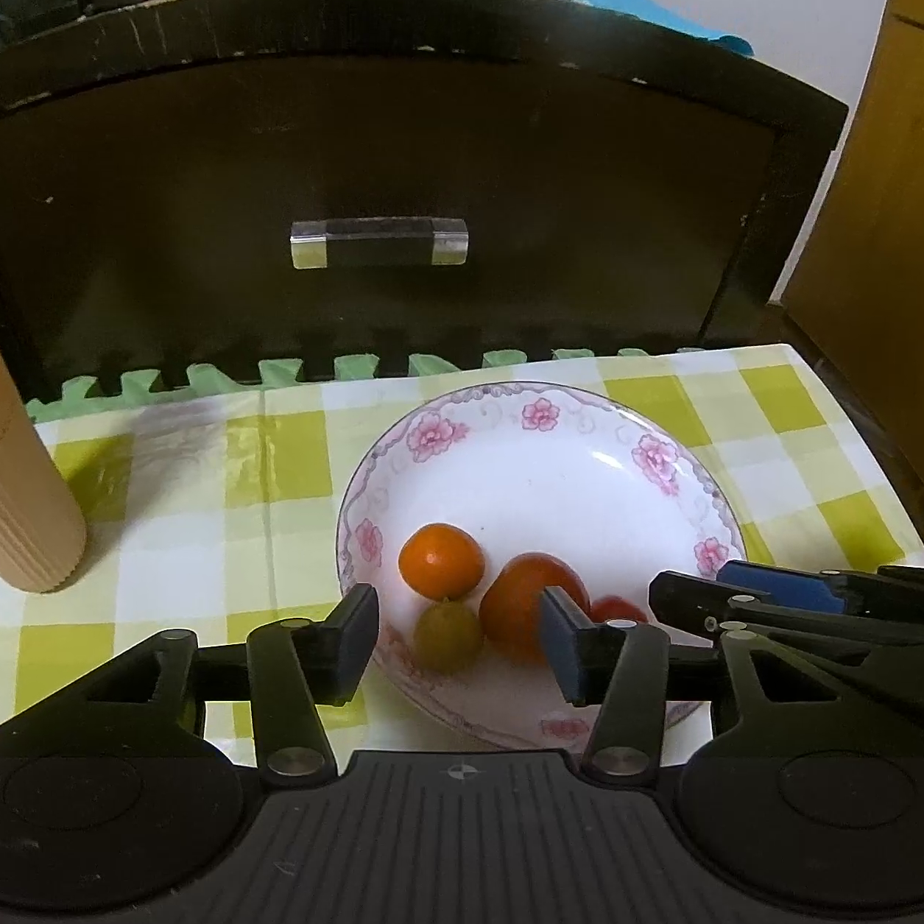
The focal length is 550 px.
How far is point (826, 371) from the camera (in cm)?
75.9
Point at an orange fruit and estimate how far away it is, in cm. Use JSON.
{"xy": [440, 560], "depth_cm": 21.5}
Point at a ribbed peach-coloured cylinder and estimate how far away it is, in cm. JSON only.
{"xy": [3, 467], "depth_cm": 15.4}
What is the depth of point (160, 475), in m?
0.260
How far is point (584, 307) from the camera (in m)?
0.331
